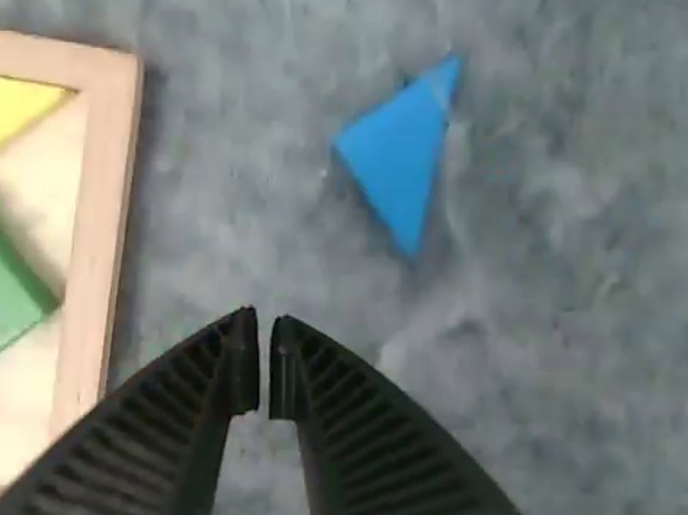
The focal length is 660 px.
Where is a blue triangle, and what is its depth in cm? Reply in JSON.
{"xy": [400, 152], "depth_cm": 15.4}
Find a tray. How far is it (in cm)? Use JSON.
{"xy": [105, 214], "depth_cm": 15.6}
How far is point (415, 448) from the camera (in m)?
0.094
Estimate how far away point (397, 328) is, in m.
0.168
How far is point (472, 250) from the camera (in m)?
0.165
